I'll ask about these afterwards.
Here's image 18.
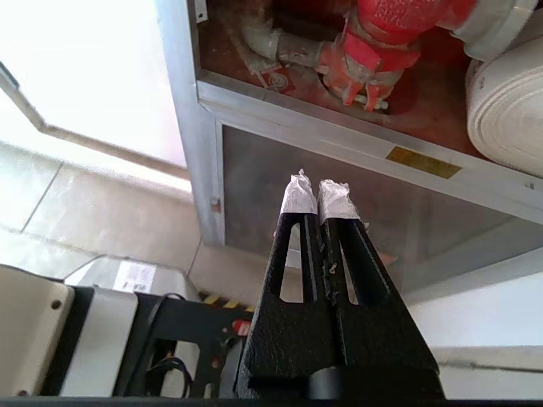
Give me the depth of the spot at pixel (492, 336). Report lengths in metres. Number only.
0.722
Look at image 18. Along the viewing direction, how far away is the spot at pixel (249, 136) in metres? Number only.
0.539
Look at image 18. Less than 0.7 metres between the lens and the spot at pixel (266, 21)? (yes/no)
Yes.
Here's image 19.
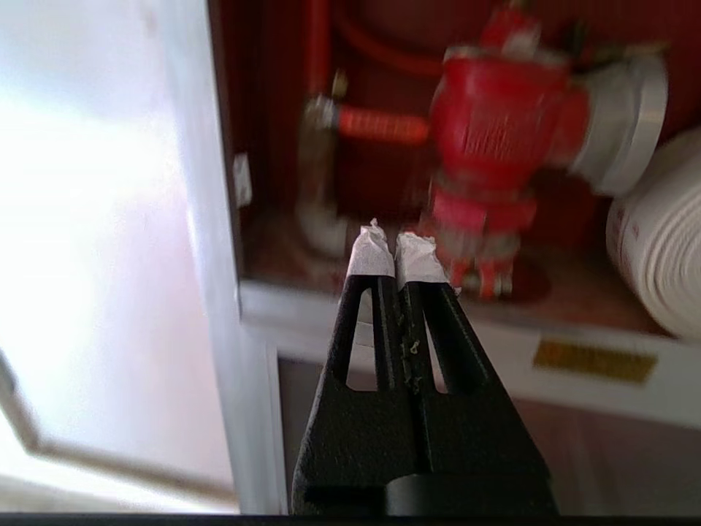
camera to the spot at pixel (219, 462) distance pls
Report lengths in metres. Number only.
1.016
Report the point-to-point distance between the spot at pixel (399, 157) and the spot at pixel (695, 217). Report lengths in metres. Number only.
0.263
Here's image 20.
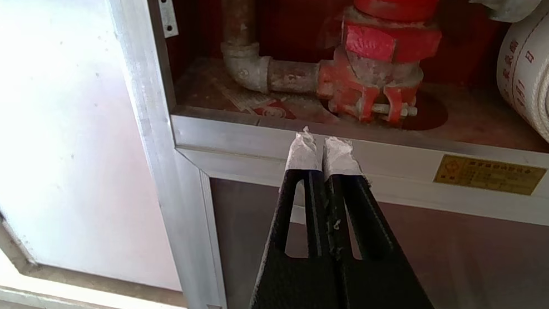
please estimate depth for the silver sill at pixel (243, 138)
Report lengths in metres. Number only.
0.359
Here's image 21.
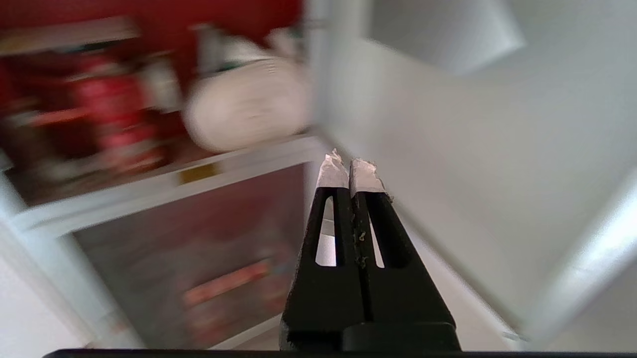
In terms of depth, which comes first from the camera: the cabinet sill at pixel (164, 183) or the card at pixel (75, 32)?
card
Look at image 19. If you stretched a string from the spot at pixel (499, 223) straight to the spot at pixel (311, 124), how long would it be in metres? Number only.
0.178
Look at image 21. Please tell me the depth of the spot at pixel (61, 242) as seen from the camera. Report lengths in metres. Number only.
0.639
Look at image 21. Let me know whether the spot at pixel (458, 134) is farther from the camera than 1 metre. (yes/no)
No.
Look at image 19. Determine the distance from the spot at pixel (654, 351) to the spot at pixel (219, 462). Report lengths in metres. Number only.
0.906
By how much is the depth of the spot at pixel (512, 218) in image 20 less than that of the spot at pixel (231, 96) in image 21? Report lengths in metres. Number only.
0.327
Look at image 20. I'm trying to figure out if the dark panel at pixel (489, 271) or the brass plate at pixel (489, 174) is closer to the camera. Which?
brass plate
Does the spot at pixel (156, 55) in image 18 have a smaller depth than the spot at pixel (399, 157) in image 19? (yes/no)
No.
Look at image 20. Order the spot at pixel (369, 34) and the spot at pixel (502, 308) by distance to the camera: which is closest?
spot at pixel (369, 34)
